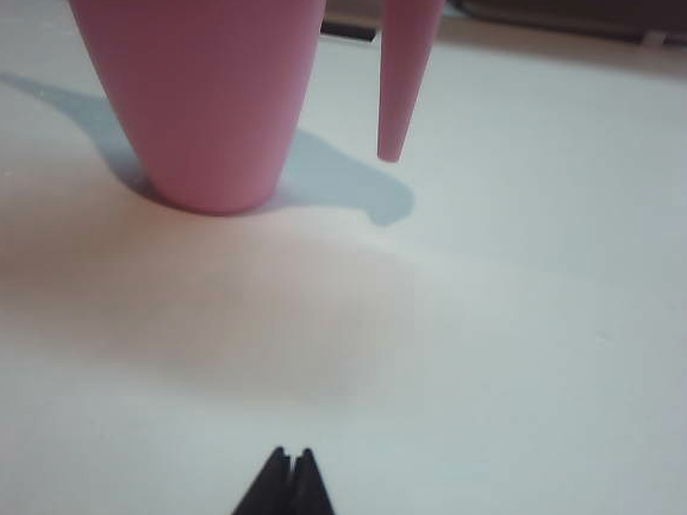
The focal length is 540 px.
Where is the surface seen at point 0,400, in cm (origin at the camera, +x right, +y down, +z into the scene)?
(-14.6, 6.1, 23.1)

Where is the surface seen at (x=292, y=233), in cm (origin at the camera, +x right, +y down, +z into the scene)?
(-3.2, -1.5, 33.4)

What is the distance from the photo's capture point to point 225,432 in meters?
0.226

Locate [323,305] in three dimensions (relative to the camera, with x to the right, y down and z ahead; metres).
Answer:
(-0.011, 0.025, 0.288)

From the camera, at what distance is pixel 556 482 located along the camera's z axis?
8.64 inches

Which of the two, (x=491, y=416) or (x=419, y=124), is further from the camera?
(x=419, y=124)

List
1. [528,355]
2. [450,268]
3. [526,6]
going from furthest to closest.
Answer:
[526,6]
[450,268]
[528,355]

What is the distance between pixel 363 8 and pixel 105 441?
622 mm

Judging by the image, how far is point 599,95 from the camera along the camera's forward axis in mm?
544

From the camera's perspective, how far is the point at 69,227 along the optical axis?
0.324 m

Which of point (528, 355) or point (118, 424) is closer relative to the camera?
point (118, 424)

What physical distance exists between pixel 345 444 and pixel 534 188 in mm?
254

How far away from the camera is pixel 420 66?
27.2 centimetres

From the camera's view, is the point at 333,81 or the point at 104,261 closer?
the point at 104,261

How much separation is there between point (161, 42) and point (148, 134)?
0.211 ft

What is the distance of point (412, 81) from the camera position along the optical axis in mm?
276

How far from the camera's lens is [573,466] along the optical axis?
225 mm

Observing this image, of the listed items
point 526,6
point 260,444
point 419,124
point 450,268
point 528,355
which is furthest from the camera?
point 526,6

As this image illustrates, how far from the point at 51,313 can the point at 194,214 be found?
0.103m

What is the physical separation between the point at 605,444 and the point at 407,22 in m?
0.209

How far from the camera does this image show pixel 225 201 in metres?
0.336

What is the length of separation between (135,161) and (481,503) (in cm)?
31.5

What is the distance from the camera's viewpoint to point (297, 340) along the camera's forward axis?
268 mm
